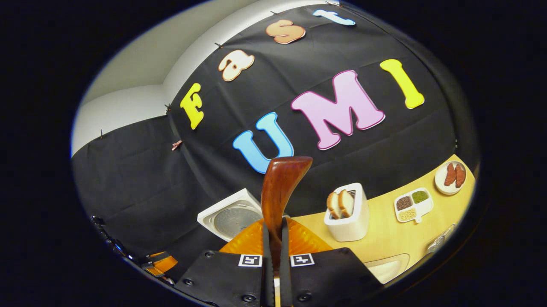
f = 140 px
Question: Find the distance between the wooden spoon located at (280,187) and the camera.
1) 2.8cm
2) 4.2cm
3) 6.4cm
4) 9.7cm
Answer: 4)

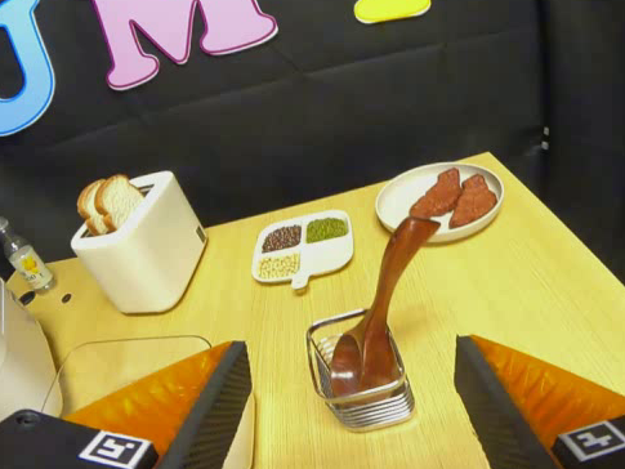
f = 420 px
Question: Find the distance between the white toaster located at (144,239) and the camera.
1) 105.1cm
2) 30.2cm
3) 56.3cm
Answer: 3)

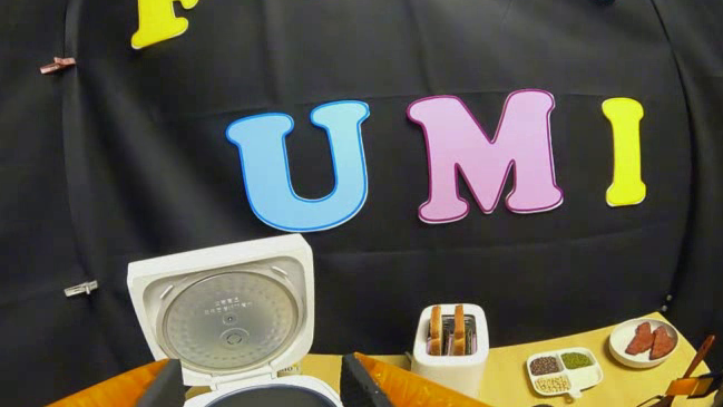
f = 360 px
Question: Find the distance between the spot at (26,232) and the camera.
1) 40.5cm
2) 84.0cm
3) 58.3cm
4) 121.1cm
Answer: 3)

